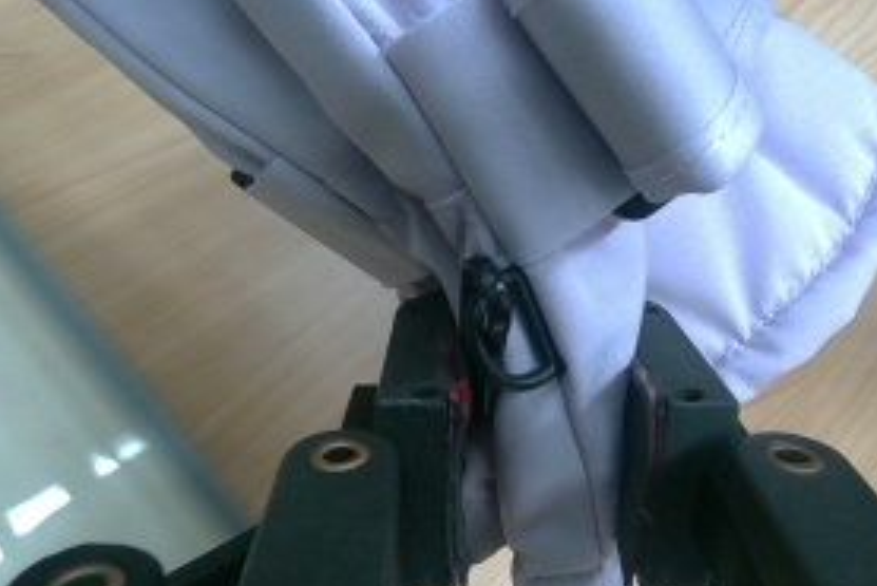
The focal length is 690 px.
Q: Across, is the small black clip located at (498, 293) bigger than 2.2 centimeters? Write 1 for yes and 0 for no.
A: 0
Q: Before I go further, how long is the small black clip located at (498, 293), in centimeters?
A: My estimate is 1.6 centimeters.
